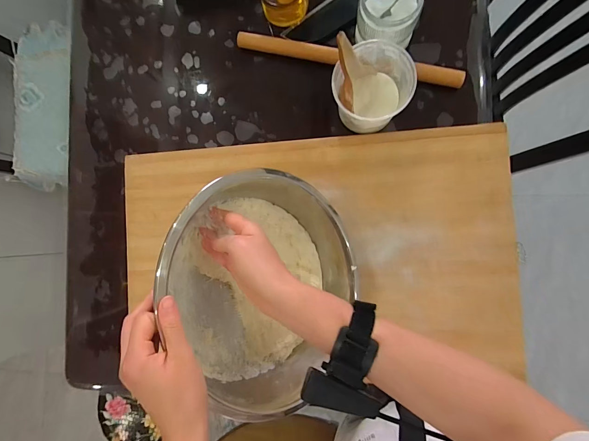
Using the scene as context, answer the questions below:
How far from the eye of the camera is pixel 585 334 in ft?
4.502

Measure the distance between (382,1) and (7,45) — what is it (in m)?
1.207

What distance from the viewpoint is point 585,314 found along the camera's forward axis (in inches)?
53.59

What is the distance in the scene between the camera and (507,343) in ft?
1.693

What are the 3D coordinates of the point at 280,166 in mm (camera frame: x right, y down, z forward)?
(-24, -95, 563)

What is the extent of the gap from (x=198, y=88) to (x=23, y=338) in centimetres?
163.8

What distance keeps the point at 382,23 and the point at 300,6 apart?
165 millimetres

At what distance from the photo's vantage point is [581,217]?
4.237ft

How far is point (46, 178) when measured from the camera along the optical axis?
3.537 feet

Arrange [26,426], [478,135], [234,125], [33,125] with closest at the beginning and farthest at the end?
[478,135], [234,125], [33,125], [26,426]

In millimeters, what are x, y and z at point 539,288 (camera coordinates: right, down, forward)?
(996, 277, 1356)

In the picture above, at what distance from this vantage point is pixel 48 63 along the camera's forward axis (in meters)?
1.028

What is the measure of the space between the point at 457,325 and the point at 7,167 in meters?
1.351

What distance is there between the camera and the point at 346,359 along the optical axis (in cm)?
28.6

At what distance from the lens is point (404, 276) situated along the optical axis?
0.536 metres

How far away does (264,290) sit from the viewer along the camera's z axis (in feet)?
1.015

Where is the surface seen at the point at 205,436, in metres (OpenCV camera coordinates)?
(-0.080, 0.194, 0.286)

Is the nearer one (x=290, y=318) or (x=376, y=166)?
(x=290, y=318)

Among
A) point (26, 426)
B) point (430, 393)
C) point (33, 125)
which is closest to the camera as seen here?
point (430, 393)

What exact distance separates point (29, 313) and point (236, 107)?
161.6cm

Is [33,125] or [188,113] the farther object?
[33,125]

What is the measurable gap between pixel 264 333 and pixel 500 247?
0.390 m

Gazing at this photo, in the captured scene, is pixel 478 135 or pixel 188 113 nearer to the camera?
pixel 478 135
